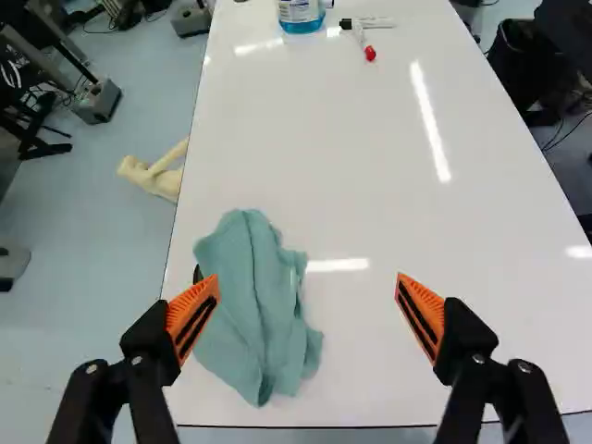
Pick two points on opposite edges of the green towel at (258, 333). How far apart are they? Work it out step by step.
True size ≈ 23.7 cm
Edges: (258, 211), (258, 405)
Size in the image = 405 - 211 = 194 px
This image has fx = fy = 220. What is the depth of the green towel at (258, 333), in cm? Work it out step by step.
Depth = focal length × true size / size in the image = 220 × 23.7 / 194 = 26.9 cm
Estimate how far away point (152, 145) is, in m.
1.58
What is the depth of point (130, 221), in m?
1.36
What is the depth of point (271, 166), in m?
0.38
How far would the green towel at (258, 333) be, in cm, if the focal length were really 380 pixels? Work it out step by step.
Depth = focal length × true size / size in the image = 380 × 23.7 / 194 = 46.4 cm
